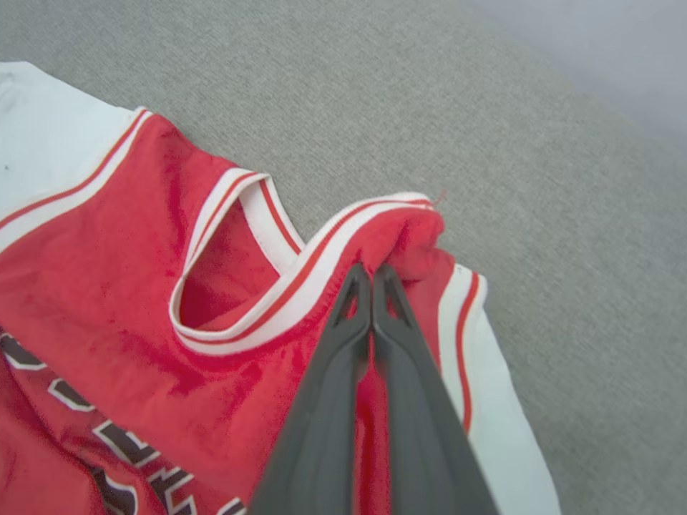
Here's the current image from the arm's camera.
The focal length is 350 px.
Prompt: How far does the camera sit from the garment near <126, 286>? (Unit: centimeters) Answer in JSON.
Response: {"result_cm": 18.7}

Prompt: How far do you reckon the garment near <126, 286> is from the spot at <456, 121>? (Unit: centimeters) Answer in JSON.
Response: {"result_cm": 21.5}

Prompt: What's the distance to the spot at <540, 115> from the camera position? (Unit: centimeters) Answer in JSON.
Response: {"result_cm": 22.6}

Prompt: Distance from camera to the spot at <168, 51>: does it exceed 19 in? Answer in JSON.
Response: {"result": false}

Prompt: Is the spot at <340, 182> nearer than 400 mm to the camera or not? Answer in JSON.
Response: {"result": true}

